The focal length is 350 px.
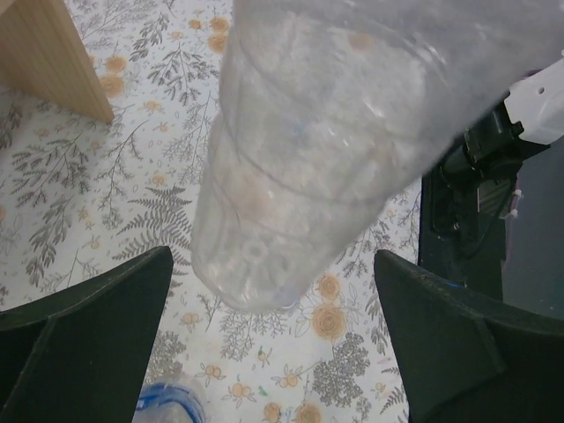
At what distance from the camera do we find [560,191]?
1.786 ft

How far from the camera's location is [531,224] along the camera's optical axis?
513 mm

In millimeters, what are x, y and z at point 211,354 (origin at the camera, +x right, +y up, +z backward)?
(-70, -154, -380)

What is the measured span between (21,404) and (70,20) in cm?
37.1

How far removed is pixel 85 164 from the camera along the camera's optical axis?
436 mm

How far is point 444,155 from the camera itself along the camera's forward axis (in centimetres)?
49.6

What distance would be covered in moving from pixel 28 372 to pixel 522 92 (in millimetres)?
460

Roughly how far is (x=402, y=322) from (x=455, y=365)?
3.4 centimetres

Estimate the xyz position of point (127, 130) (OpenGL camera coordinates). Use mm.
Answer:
(-198, 112, -461)

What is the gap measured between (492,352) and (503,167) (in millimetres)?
414

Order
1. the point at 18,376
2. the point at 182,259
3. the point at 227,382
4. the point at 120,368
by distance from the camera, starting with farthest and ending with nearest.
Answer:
1. the point at 182,259
2. the point at 227,382
3. the point at 120,368
4. the point at 18,376

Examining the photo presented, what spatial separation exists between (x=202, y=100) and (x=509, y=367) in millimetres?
498

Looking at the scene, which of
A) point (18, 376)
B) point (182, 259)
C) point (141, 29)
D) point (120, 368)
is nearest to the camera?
point (18, 376)

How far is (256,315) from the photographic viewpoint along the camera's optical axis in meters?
0.40

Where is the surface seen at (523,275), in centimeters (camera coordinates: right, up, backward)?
(34.8, -8.5, -47.9)

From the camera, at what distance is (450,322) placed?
0.289 ft

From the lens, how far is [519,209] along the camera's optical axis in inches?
20.46

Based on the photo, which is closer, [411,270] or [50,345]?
[50,345]

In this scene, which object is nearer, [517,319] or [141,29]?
[517,319]

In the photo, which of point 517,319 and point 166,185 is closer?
point 517,319

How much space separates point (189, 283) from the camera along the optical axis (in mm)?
403

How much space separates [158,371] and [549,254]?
0.55 m

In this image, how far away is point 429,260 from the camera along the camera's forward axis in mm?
466
